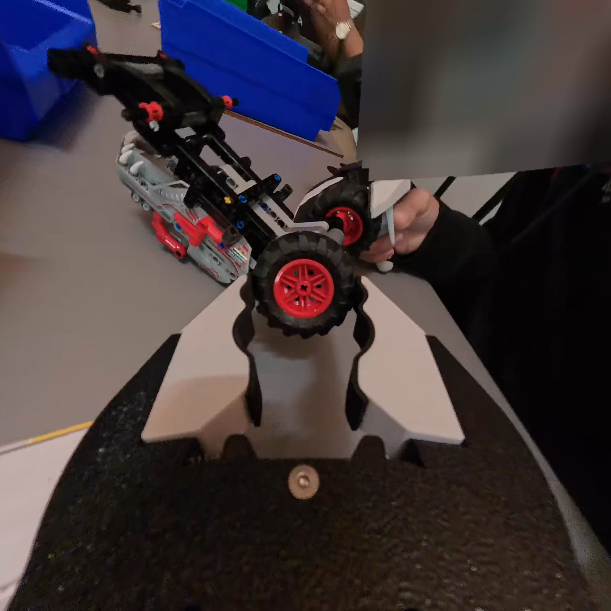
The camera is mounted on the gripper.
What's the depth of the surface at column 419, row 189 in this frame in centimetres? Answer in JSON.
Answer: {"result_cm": 24.2}
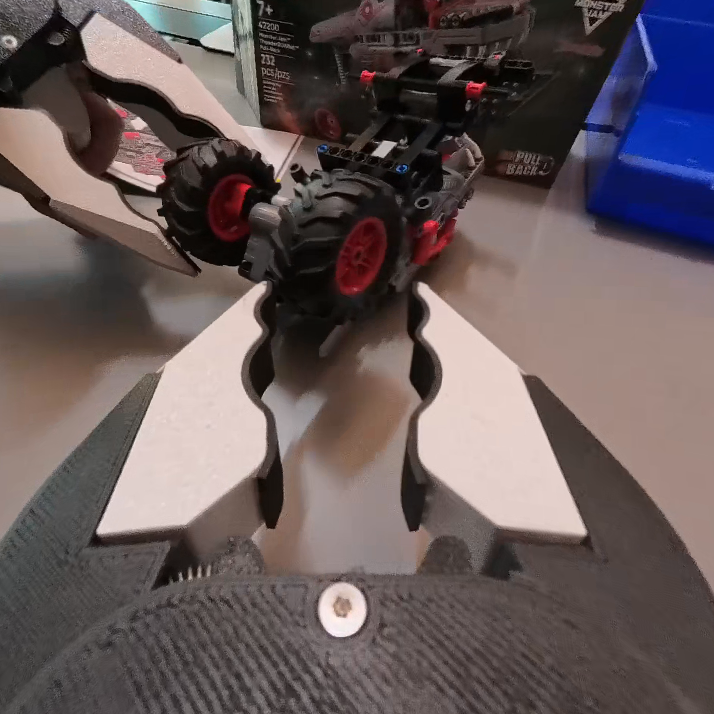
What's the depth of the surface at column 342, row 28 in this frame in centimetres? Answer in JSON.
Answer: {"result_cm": 28.2}
